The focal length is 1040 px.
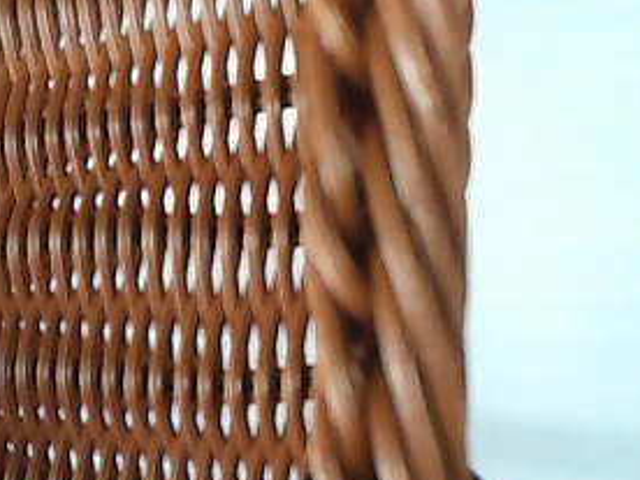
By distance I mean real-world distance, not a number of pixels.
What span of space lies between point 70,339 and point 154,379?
2.2cm

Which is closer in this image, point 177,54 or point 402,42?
point 402,42

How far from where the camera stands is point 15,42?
219mm

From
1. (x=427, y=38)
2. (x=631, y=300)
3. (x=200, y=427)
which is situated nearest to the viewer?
(x=427, y=38)

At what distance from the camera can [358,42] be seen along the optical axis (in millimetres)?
94

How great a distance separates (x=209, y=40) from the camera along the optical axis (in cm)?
19.1

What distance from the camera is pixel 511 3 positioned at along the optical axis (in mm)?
322

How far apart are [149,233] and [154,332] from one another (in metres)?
0.02

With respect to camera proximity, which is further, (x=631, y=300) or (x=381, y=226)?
(x=631, y=300)

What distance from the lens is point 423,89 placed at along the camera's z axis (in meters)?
0.09

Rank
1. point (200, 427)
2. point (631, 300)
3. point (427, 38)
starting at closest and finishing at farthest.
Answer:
point (427, 38)
point (200, 427)
point (631, 300)

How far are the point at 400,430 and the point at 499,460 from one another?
0.19 metres

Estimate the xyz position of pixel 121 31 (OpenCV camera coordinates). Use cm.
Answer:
(-3.7, -4.0, 20.3)

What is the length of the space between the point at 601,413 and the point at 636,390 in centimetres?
1.1

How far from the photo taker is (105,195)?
200mm

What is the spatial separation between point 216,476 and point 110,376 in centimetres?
3.0

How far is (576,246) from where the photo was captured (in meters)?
0.28

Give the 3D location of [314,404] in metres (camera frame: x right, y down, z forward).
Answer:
(-0.001, 0.015, 0.095)

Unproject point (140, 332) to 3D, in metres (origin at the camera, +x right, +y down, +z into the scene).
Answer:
(-0.033, 0.017, 0.192)

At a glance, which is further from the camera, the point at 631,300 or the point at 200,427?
the point at 631,300

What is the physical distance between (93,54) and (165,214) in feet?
0.12

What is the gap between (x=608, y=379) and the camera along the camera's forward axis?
267mm

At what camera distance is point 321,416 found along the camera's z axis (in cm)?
9.3
